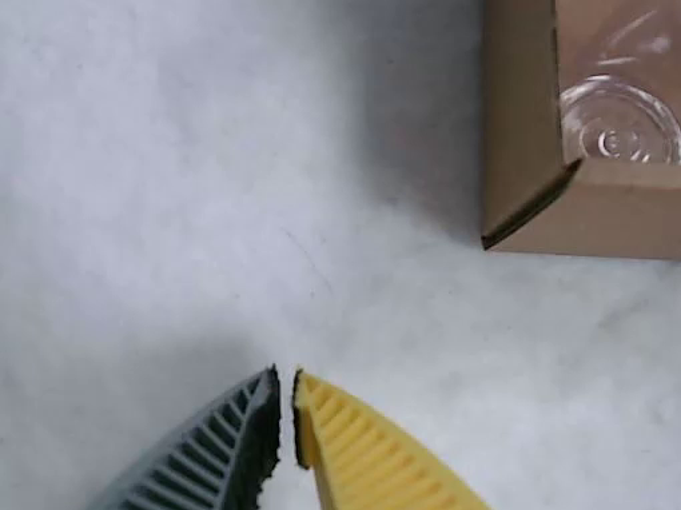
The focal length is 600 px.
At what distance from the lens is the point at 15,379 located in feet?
0.494

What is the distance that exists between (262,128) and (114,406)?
0.085 m

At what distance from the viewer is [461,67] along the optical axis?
179 millimetres

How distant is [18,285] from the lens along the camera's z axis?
0.156m

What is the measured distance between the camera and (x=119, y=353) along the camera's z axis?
155 millimetres

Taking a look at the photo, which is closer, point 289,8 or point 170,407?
point 170,407

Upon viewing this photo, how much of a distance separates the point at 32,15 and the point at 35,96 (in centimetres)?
2.7

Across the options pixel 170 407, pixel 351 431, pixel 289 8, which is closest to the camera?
pixel 351 431

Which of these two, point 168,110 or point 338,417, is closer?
point 338,417

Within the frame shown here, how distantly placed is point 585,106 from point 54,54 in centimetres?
15.1

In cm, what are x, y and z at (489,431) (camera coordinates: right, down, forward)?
(3.8, 4.5, 15.4)

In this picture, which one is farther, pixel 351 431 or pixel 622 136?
pixel 622 136

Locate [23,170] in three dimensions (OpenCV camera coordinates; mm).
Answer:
(-88, -23, 165)

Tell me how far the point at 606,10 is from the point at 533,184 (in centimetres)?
9.3

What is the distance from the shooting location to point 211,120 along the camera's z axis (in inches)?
6.81

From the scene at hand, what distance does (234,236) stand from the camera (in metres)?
0.165

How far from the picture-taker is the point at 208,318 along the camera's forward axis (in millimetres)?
158

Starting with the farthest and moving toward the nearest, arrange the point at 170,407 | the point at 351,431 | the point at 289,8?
the point at 289,8 → the point at 170,407 → the point at 351,431

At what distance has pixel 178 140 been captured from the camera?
0.562 ft

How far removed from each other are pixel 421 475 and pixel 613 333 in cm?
9.0

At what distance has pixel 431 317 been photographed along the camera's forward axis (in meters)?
0.161

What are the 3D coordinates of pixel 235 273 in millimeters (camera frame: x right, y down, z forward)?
(-28, 5, 162)
